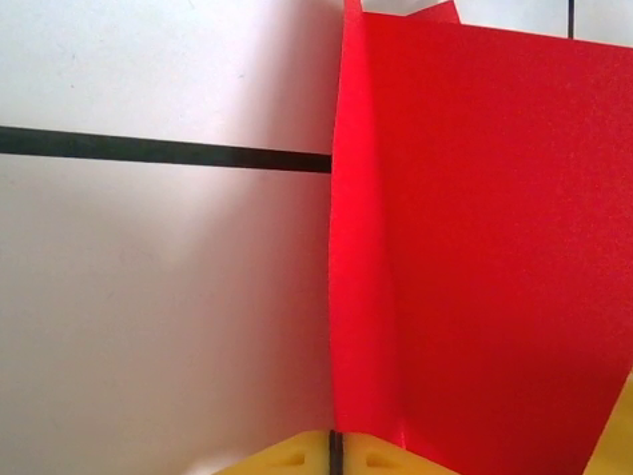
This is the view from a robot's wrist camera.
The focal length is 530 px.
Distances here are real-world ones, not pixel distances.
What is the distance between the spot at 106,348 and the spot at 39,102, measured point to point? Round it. 0.04 meters
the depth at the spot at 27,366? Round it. 0.08 meters
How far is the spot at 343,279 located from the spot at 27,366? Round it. 0.06 meters
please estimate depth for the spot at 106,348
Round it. 0.09 meters
